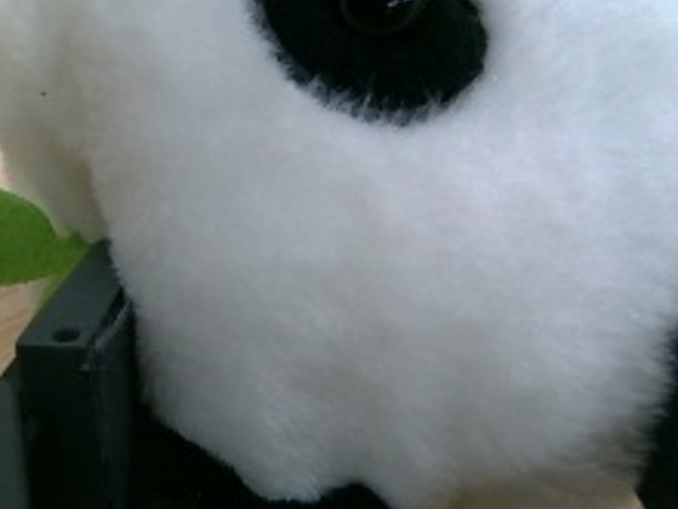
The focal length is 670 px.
The surface at (164, 205) and the surface at (476, 442) are 5 cm apart.
In this image, the depth of the surface at (355, 134) is roughly 7 cm.
The range from the camera to the surface at (593, 464) is 8 cm.
Between the surface at (47, 220) and the surface at (164, 205), the one that lies farther from the camera is the surface at (47, 220).
Looking through the camera, the surface at (334, 217) is about 7 cm away.
distance from the surface at (47, 220) to the surface at (334, 217) is roughly 5 cm
Looking through the camera, the surface at (473, 482) is about 8 cm away.
The 3D distance between the surface at (355, 134) and the surface at (593, 464) comes to 5 cm.
